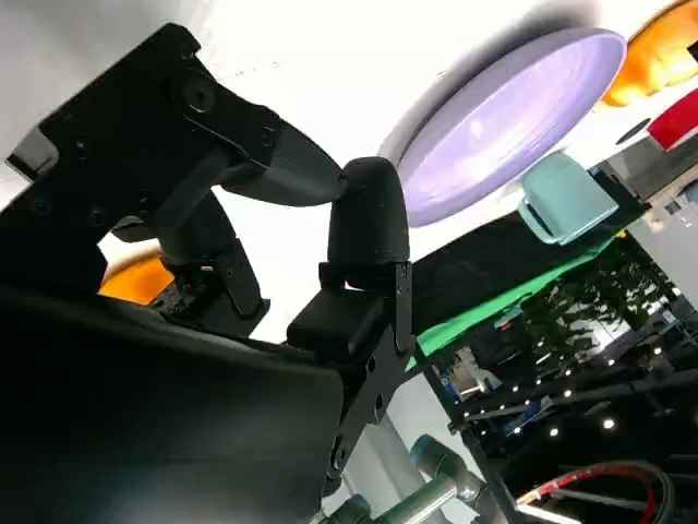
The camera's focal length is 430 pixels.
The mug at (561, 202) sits 0.50 m from the camera.
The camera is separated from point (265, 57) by 0.16 m.
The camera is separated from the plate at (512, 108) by 0.33 m.
